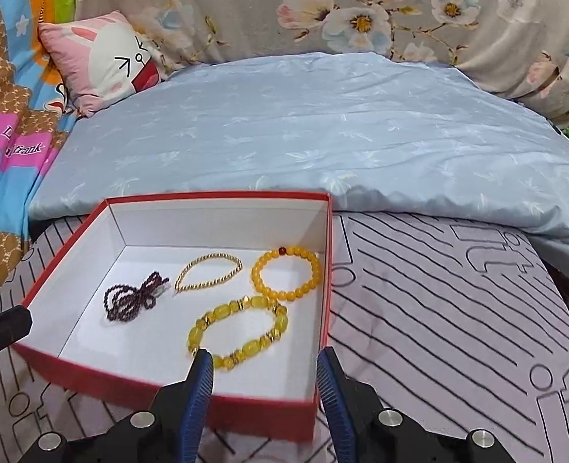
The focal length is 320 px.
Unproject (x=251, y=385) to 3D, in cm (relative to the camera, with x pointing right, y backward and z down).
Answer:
(-2.2, -20.1, 10.4)

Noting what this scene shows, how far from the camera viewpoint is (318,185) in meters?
0.342

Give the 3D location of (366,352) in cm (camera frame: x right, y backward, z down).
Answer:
(6.1, -21.8, 8.6)

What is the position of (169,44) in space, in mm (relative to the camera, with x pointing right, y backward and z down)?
(-378, -925, -666)

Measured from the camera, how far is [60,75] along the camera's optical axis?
0.672 metres

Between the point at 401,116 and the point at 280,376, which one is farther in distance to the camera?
the point at 401,116

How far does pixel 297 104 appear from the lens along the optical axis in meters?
0.597

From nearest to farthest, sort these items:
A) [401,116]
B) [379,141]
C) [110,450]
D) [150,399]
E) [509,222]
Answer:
1. [110,450]
2. [150,399]
3. [509,222]
4. [379,141]
5. [401,116]

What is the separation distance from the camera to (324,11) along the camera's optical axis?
0.836 m

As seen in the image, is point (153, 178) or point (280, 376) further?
point (153, 178)

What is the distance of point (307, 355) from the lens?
0.719ft

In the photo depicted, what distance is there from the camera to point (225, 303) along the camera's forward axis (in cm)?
26.1

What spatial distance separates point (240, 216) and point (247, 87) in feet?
1.845

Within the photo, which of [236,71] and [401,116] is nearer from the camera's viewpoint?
[401,116]

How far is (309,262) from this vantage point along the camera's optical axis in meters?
0.297

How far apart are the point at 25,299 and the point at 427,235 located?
15.07 inches

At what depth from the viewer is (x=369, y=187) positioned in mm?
338

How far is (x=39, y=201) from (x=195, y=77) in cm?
63.7

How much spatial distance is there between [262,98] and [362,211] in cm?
41.1

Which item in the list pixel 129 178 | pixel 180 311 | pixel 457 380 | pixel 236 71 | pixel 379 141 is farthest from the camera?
pixel 236 71

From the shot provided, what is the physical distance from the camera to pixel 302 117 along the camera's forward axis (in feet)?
1.717

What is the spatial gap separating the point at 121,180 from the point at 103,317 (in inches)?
8.03

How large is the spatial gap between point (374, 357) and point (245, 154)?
11.82 inches
